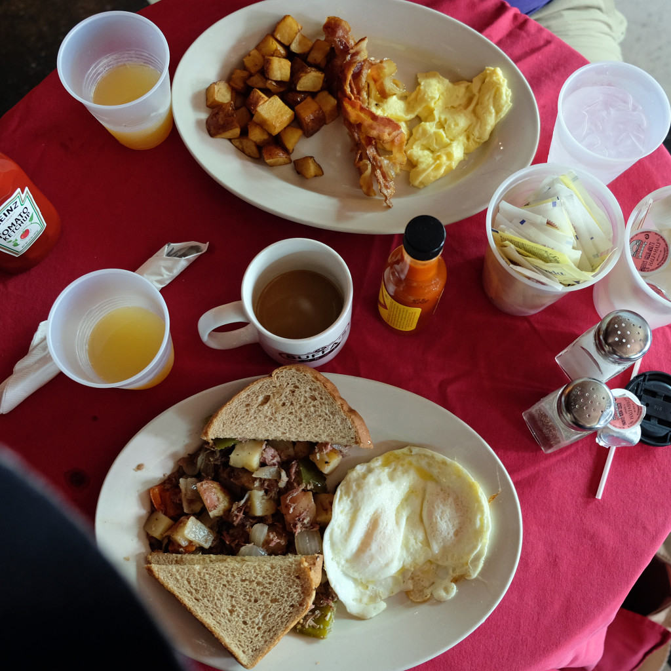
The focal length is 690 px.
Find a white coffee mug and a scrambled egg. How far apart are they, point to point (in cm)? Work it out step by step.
White coffee mug: at (259, 280), depth ≈ 49.3 cm
Scrambled egg: at (445, 118), depth ≈ 57.2 cm
Offset in the image plane ≈ 20.3 cm
Depth offset = 57.2 - 49.3 = 7.9 cm
Total distance = √(offset in the image plane² + depth offset²) = √(20.3² + 7.9²) = 21.8 cm
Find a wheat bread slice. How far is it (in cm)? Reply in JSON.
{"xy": [289, 411], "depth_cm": 49.7}
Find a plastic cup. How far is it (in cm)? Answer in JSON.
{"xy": [513, 281], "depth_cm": 49.3}
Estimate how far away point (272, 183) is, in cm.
54.1
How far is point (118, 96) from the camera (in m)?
0.541
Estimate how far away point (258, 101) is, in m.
0.540
